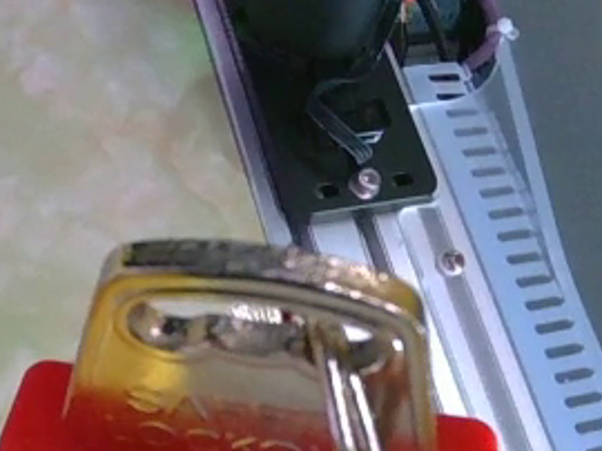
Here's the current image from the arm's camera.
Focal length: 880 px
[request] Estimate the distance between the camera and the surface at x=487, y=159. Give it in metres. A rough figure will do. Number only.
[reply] 0.42
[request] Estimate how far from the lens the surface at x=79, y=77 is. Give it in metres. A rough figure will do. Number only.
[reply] 0.38
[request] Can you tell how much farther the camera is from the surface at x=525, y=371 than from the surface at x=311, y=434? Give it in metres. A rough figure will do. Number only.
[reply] 0.31
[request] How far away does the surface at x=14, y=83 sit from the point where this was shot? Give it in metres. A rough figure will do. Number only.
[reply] 0.37
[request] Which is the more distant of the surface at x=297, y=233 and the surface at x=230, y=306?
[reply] surface at x=297, y=233
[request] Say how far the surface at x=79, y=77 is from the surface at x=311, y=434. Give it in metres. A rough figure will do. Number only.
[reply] 0.34
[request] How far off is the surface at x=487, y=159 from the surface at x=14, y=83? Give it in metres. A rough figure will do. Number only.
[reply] 0.22
